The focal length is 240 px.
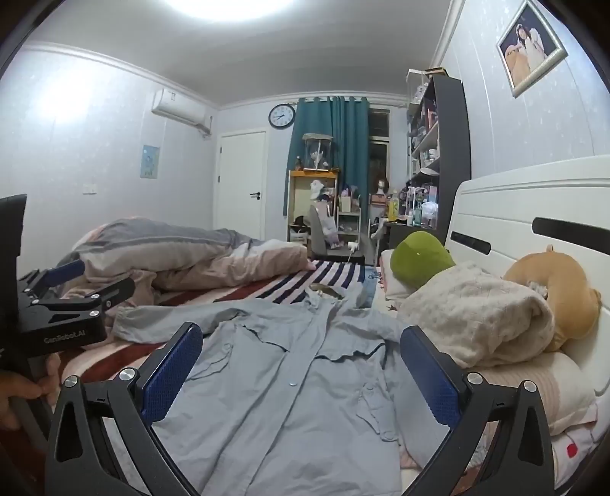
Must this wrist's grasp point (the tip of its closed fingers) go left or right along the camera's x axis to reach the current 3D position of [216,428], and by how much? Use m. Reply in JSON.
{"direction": "left", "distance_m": 0.138}

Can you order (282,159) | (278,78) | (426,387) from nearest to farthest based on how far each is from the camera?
1. (426,387)
2. (278,78)
3. (282,159)

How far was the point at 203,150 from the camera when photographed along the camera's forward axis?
3189 mm

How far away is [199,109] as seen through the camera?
8.829 feet

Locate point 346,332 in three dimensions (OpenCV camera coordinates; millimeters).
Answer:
(134, 213, 648)

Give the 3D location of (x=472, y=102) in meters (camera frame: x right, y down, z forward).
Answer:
(1.199, -1.094, 1.019)

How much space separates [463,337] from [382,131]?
3227mm

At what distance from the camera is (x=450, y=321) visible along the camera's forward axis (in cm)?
39.9

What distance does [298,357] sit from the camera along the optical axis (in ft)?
1.73

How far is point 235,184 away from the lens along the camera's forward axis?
3.50 metres

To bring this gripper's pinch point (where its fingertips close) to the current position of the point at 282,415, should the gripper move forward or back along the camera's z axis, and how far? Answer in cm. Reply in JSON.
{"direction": "forward", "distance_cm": 21.8}

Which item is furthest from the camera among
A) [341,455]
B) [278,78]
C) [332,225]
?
[278,78]

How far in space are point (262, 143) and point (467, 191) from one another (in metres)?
2.97

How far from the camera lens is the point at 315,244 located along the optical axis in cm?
212.1

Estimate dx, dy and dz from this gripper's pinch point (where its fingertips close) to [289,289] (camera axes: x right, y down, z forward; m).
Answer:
(-0.051, 0.097, 0.908)

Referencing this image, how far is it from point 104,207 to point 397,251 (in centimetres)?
268.4

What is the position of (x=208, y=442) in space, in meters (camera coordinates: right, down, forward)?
(-0.143, 0.284, 0.262)

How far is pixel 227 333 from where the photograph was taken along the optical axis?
56.9 centimetres

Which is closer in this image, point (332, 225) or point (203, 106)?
point (332, 225)

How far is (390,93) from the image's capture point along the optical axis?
2.52 m

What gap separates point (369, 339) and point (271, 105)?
11.972ft

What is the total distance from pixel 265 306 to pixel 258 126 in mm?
3335

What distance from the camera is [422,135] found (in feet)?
5.73

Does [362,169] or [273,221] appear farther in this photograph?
[273,221]

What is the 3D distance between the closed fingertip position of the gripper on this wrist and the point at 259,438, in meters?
0.30

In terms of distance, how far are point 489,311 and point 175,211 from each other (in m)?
3.41
